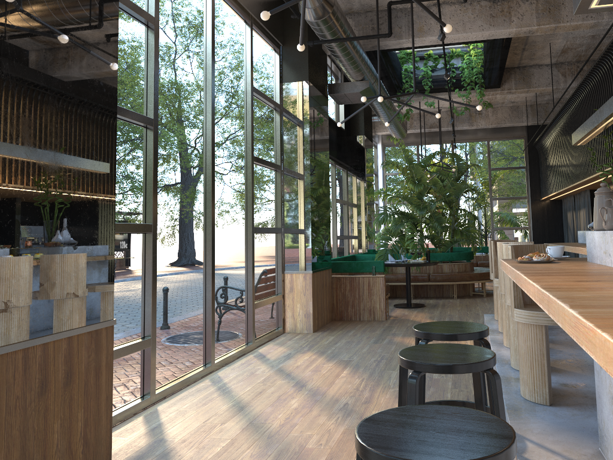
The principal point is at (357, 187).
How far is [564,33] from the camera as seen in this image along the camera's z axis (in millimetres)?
8778

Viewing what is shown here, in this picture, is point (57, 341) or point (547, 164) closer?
point (57, 341)

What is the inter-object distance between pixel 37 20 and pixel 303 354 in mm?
4018

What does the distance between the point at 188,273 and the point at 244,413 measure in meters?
1.44

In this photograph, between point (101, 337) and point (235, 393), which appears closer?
point (101, 337)

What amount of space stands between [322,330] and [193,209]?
2867 millimetres

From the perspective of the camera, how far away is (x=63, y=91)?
2675 mm

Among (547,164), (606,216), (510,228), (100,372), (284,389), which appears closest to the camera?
(606,216)

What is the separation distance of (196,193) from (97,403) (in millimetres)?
2301

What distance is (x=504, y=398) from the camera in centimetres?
340

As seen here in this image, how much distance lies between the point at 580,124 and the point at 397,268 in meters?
4.27

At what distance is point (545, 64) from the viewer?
10.3 m

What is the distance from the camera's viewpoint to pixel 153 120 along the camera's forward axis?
4118 millimetres

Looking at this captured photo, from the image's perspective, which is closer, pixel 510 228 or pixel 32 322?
pixel 32 322

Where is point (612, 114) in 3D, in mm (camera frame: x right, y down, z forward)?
(2468, -703, 5137)

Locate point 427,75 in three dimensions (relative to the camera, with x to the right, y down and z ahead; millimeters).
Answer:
(1364, -2164, 10304)

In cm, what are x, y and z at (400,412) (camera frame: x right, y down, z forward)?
(12, 64, 152)

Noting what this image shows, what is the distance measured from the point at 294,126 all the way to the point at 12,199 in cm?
482

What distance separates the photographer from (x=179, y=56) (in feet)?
15.3

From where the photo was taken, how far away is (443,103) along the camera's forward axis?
13284mm

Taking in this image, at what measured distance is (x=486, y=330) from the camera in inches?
110

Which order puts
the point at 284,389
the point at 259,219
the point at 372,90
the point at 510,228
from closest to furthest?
the point at 284,389 < the point at 259,219 < the point at 372,90 < the point at 510,228

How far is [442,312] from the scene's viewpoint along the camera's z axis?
8.24 m
